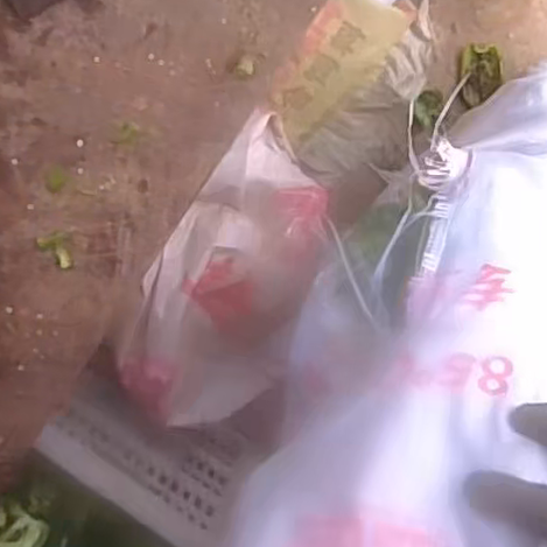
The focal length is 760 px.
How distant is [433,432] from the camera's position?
0.45 metres

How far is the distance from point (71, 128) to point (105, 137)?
30mm

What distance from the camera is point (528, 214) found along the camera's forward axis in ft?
1.86

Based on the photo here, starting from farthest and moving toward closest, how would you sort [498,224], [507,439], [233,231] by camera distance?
[233,231] → [498,224] → [507,439]

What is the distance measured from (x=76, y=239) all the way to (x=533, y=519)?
43.5 cm

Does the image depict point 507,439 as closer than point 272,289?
Yes

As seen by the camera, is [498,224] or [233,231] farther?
[233,231]

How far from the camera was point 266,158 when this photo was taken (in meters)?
0.79

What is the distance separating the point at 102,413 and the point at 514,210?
0.60m

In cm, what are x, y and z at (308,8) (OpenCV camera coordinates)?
(2.9, -21.5, 59.9)

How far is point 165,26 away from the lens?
618 millimetres

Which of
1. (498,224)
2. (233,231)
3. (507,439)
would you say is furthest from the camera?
(233,231)

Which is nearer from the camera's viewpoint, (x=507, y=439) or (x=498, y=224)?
(x=507, y=439)

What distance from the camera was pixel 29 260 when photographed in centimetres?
68.3

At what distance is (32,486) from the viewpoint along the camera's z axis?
0.87m

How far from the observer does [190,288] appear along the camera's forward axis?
813mm

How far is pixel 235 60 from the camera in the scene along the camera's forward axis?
612mm

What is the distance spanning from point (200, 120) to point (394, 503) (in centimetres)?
34.6

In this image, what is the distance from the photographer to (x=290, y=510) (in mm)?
448

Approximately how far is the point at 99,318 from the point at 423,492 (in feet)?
1.17

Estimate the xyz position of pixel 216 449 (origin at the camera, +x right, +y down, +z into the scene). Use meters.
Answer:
(-0.074, 0.229, 1.045)

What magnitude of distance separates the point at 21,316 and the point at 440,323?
0.39 m

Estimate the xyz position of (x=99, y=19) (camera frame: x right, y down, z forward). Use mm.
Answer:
(-144, -213, 623)
